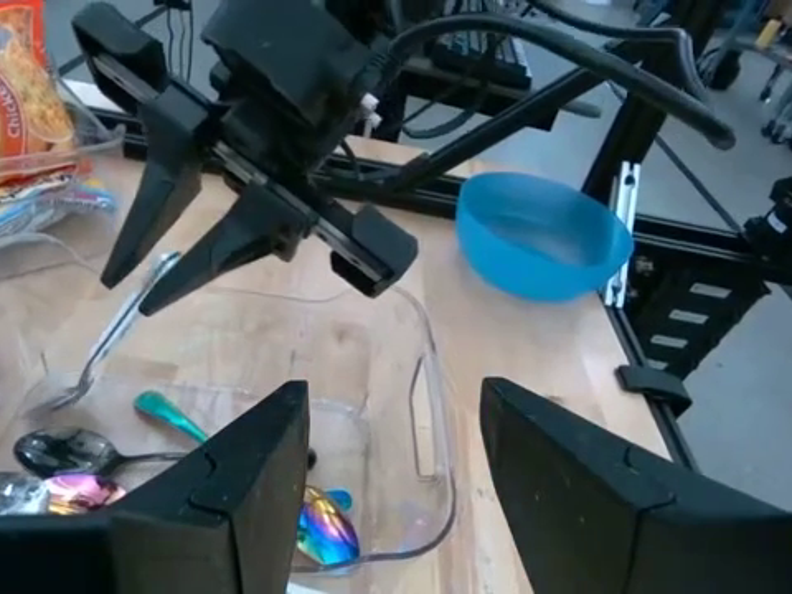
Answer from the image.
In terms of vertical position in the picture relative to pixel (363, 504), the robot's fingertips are further up.
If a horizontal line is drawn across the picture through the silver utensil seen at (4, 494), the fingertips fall above it.
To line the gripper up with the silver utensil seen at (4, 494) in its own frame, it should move 18.6 centimeters left and 13.3 centimeters down.
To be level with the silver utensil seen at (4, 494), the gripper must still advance 12.8 centimeters.
